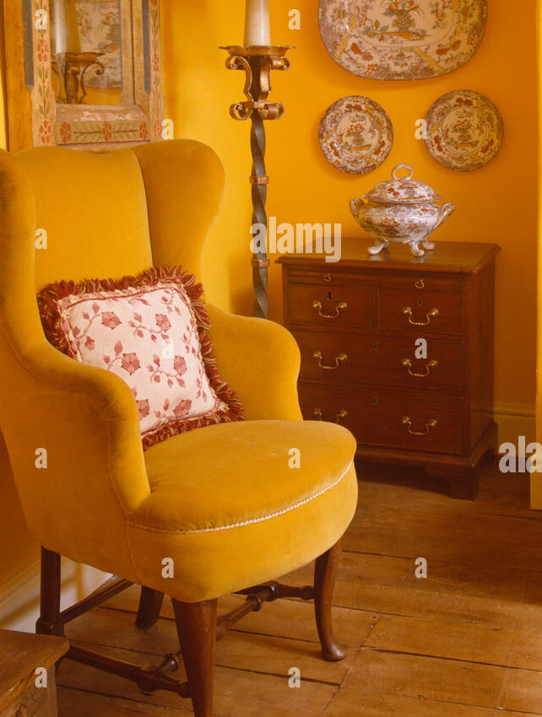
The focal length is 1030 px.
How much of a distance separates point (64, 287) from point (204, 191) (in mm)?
500

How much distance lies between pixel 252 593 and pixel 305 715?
37 cm

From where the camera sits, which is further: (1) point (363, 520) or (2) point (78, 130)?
(1) point (363, 520)

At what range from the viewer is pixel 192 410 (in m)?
2.43

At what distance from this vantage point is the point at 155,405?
2352 millimetres

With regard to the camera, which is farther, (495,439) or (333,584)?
(495,439)

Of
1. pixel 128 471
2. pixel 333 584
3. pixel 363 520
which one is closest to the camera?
pixel 128 471

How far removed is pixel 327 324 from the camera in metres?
3.48

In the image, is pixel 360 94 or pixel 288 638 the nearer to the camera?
pixel 288 638

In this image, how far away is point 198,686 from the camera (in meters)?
2.03

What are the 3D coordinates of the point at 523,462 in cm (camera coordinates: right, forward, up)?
(92, 378, -38)

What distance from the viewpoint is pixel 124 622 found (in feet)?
8.83

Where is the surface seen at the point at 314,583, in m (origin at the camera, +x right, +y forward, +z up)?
(0.10, 2.50, -0.53)

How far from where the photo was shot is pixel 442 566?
294 centimetres

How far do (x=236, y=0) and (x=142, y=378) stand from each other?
1895mm

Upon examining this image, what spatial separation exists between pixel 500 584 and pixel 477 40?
1872mm

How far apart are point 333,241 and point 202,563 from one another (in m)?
2.05

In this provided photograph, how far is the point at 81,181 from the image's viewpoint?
2418 millimetres

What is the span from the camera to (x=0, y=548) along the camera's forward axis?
253 cm

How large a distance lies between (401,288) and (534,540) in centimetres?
88

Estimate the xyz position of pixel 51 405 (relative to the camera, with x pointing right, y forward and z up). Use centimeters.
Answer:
(-44, 209, -9)

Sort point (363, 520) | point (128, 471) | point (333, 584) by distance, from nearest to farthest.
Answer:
1. point (128, 471)
2. point (333, 584)
3. point (363, 520)

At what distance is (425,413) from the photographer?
3394 mm
